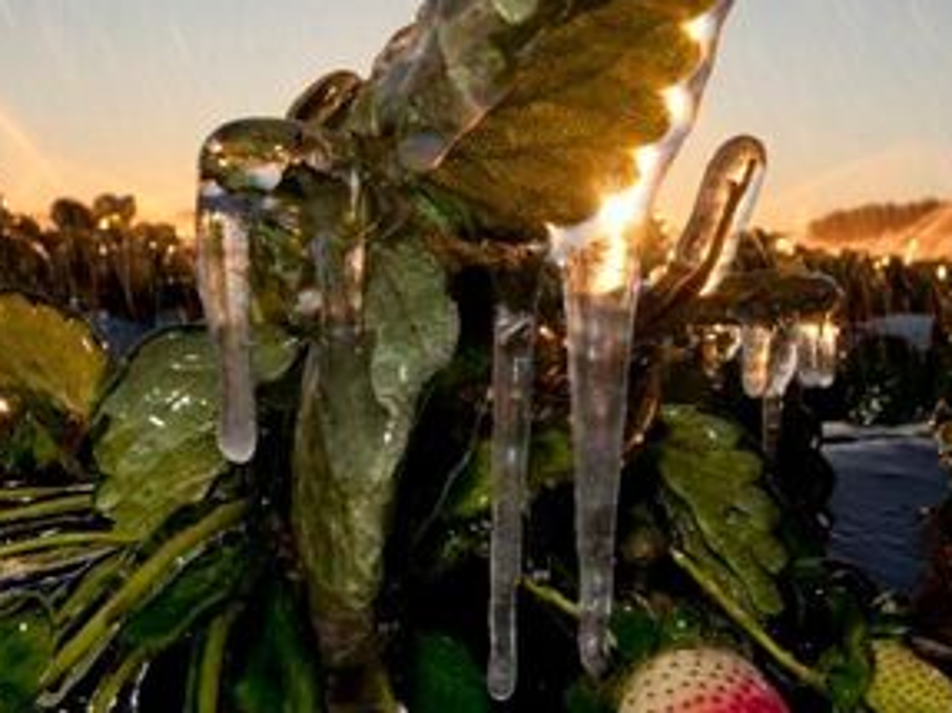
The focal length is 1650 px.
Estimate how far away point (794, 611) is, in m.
0.367
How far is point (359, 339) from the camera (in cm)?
27.7
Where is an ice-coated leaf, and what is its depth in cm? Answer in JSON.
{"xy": [568, 21], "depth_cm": 26.4}
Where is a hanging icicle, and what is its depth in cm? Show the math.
Location: (598, 416)
Endpoints: (595, 674), (602, 233)
Size in the image = √((602 − 595)² + (674 − 233)²) = 441 px
Real size ≈ 7.9 cm
Depth = focal length × real size ÷ size in the image = 1650 × 7.9 ÷ 441 = 29.6 cm
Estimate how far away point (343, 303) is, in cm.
27.8
